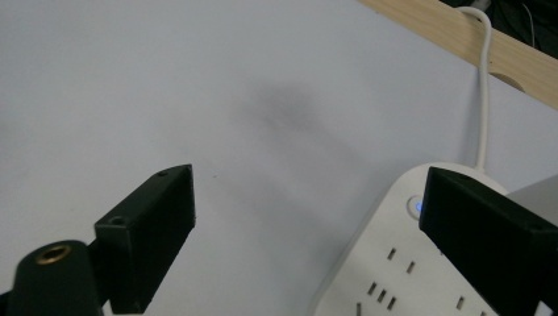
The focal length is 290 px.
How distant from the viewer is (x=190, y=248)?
0.660ft

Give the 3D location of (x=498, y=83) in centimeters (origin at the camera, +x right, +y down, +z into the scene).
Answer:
(20.5, -6.9, 26.5)

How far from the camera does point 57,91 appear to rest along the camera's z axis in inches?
10.07

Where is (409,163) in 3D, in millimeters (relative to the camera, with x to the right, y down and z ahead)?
(106, 5, 231)

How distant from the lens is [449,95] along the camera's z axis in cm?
26.0

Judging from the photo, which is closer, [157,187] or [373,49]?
[157,187]

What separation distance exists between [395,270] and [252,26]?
10.02 inches

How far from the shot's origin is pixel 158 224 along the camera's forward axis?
0.074 metres

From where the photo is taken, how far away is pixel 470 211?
0.079 metres

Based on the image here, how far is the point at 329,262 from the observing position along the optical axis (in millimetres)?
198

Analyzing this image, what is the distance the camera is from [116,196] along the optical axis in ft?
0.709

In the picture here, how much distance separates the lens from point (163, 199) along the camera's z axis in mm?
77

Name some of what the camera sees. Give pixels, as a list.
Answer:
- blue-lit button (415, 206)
- white cable (483, 84)

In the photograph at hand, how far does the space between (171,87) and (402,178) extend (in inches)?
8.17

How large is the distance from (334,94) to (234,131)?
3.78 inches

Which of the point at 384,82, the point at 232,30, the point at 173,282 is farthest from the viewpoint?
the point at 232,30

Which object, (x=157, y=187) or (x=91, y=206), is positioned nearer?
(x=157, y=187)

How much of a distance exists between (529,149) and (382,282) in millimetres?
185
